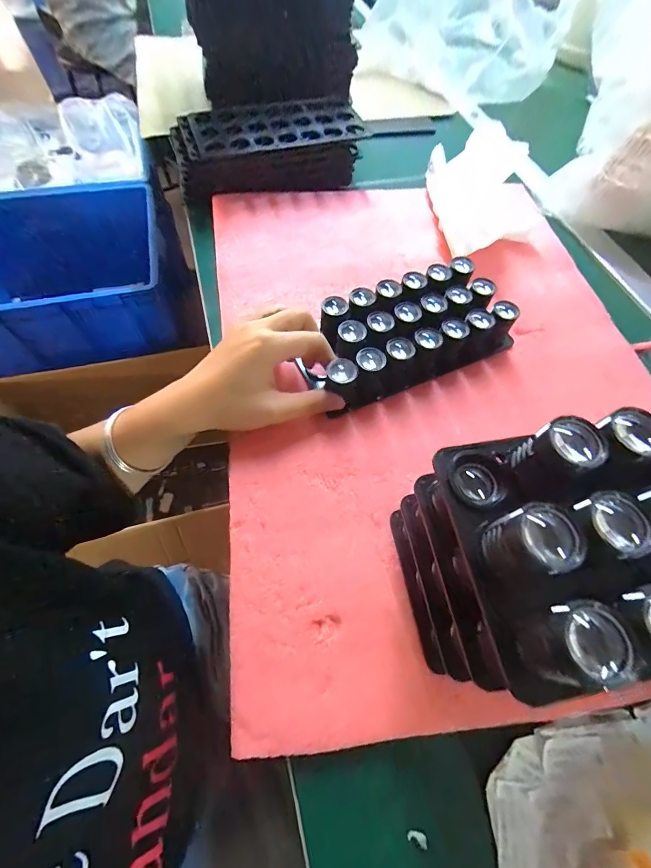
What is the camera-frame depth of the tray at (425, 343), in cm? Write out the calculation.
Edges: (306, 382), (510, 301)
True span parallel to the image plane ≈ 19.3 cm
Apparent span = √((510 - 306)² + (382 - 301)²) = 219 px
Focal length ≈ 360 px
Distance = focal length · true span / apparent span = 360 · 19.3 / 219 = 31.7 cm
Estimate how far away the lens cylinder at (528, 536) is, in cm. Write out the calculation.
Edges: (481, 541), (586, 541)
True span parallel to the image plane ≈ 3.9 cm
Apparent span = 586 - 481 = 105 px
Distance = focal length · true span / apparent span = 360 · 3.9 / 105 = 13.4 cm
